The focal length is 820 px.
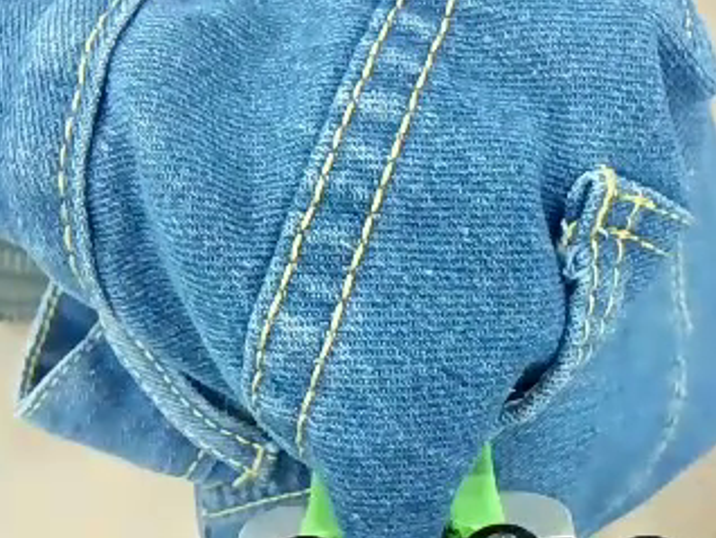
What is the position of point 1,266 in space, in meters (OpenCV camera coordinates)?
(-0.202, 0.000, 0.434)

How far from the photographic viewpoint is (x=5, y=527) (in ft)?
1.635

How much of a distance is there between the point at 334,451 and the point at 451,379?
0.017 m

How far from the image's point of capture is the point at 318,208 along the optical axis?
9.4 cm

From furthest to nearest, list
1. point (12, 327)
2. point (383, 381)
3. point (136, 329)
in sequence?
point (12, 327)
point (136, 329)
point (383, 381)

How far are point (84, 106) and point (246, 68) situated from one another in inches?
0.86

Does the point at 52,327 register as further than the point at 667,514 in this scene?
No

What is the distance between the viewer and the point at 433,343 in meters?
0.095

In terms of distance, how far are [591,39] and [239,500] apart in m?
0.116

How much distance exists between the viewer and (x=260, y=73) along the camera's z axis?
3.94 inches

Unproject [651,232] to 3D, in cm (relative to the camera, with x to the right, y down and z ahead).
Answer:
(3.9, -0.5, 10.3)

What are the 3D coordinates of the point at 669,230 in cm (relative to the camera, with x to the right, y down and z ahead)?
(4.2, -0.5, 10.4)

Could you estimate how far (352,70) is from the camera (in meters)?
0.098

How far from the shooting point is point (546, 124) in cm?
9.9

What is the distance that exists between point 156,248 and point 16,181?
22mm

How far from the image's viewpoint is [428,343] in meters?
0.095

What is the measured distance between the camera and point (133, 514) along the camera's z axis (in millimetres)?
482

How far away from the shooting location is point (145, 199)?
0.328 feet

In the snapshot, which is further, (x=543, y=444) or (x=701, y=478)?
(x=701, y=478)

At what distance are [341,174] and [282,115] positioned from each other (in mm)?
11

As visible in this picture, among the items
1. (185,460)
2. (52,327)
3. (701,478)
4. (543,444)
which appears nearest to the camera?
(543,444)

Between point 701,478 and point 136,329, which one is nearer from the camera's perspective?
point 136,329

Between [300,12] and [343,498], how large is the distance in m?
0.063
